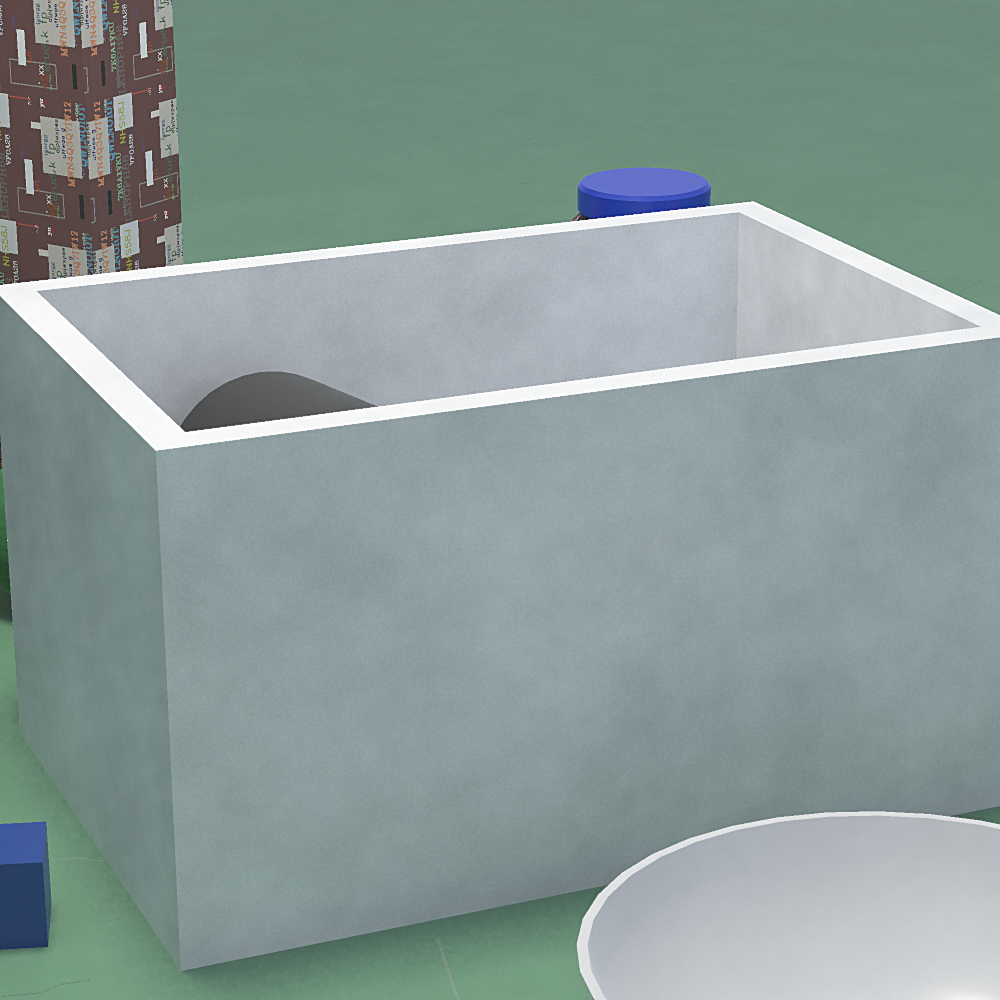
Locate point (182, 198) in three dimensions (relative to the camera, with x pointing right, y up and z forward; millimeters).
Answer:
(-202, 191, 1886)

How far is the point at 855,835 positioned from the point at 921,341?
0.17m

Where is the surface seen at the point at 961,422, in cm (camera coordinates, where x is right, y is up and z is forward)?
(15.1, 2.5, 97.4)

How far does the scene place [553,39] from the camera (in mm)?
2392

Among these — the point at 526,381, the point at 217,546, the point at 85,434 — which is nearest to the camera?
the point at 217,546

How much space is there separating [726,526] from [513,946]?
5.88 inches

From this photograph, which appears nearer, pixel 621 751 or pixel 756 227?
pixel 621 751

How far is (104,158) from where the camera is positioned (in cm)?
122.8

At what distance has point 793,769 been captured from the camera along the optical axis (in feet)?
3.25

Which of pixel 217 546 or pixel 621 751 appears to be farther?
pixel 621 751

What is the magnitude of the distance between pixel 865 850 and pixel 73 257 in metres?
0.49

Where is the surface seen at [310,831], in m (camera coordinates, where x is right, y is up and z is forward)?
(-0.059, -0.103, 0.924)

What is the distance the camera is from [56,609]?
101.2cm

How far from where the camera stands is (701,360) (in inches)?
45.12

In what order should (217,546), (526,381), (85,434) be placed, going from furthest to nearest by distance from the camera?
(526,381) → (85,434) → (217,546)

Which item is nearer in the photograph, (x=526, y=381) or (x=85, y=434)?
(x=85, y=434)

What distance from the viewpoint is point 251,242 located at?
5.834 feet

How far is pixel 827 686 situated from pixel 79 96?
1.399ft

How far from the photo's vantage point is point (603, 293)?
3.675 feet

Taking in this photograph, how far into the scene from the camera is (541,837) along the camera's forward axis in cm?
95.9

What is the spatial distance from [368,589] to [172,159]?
411mm

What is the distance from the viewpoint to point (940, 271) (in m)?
1.70

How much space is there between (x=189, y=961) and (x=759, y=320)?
1.164 feet
